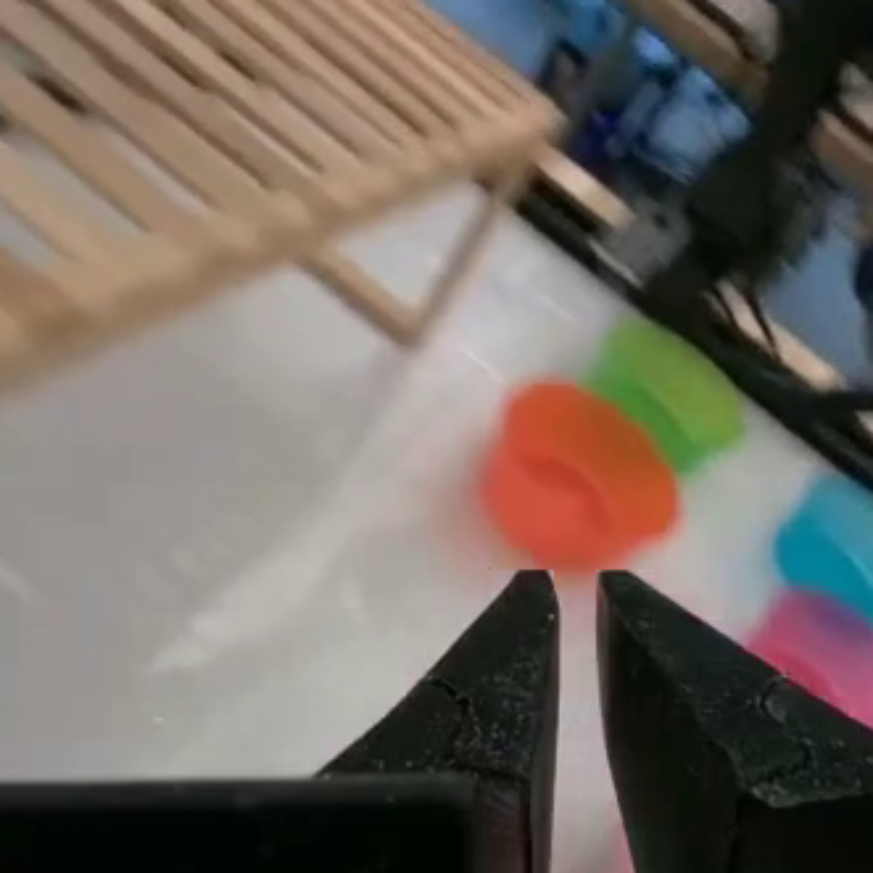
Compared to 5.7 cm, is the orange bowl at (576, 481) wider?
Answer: Yes
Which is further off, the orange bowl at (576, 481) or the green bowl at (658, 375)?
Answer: The green bowl
